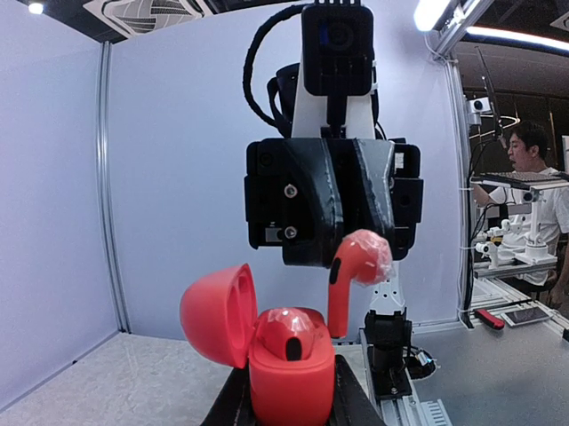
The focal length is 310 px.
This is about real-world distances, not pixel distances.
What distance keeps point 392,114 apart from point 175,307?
2.662ft

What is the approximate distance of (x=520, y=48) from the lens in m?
2.535

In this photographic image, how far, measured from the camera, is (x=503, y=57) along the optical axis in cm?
262.2

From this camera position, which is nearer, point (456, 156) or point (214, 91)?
point (456, 156)

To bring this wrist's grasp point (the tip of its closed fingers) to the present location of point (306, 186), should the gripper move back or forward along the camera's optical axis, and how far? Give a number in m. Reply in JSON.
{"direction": "forward", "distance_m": 0.032}

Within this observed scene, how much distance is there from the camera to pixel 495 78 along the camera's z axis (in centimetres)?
272.4

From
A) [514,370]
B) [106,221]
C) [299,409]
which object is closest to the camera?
[299,409]

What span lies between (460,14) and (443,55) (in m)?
0.192

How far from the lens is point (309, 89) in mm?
150

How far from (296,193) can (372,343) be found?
496 millimetres

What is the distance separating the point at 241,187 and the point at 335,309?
29.18 inches

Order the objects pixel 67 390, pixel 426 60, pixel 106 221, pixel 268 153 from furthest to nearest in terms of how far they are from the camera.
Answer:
pixel 106 221 > pixel 426 60 > pixel 67 390 > pixel 268 153

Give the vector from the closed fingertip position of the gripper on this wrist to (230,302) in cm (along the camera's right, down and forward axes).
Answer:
(-1.5, -2.9, -2.1)

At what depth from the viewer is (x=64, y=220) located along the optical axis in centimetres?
70.0

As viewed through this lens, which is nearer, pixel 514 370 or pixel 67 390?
pixel 514 370

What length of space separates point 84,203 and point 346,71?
891 millimetres

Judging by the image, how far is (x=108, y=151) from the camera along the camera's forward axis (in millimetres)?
859

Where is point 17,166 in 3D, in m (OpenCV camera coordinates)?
(-0.628, -0.110, 0.540)

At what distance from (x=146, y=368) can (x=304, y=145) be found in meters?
0.715

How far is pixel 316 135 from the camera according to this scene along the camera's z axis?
17.8 centimetres

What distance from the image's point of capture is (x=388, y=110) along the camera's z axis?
0.739 metres

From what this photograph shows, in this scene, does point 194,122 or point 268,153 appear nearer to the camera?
point 268,153

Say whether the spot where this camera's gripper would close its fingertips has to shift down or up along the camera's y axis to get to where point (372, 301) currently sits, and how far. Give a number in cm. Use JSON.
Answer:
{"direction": "down", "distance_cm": 10.9}

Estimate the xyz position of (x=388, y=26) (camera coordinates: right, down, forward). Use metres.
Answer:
(0.276, -0.506, 0.714)

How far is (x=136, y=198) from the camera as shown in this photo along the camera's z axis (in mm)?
857

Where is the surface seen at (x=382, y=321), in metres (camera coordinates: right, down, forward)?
(0.176, 0.197, 0.531)

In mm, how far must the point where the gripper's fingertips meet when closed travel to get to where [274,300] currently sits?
754
